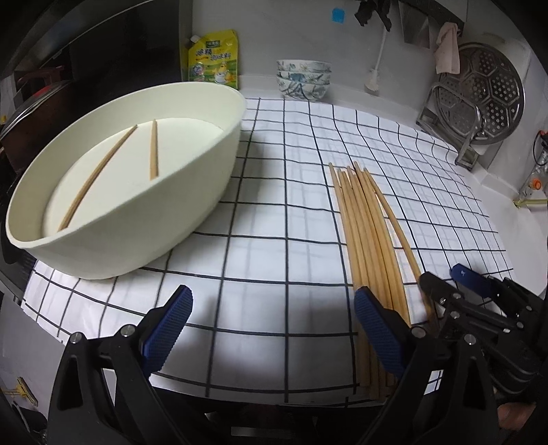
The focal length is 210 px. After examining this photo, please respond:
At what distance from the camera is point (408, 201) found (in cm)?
22.9

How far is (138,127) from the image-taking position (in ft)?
0.82

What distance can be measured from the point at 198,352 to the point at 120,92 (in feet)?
2.04

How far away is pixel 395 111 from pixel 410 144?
0.23 m

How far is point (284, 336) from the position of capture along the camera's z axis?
12.6 centimetres

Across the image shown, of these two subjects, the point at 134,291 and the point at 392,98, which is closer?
the point at 134,291

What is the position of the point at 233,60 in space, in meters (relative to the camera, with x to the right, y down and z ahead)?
(-0.099, -0.412, 0.381)

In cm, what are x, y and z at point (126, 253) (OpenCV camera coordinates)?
(-9.3, 1.5, 10.8)

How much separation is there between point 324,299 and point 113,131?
37.1 centimetres

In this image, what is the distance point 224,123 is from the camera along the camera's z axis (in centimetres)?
23.0

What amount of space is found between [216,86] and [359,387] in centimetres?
33.0

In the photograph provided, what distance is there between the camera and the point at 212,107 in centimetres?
23.4

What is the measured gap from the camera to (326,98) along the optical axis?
1.520 feet

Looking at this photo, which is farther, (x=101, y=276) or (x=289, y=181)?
(x=289, y=181)

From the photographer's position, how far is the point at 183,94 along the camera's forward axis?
23.7cm

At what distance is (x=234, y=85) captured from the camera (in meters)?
0.42
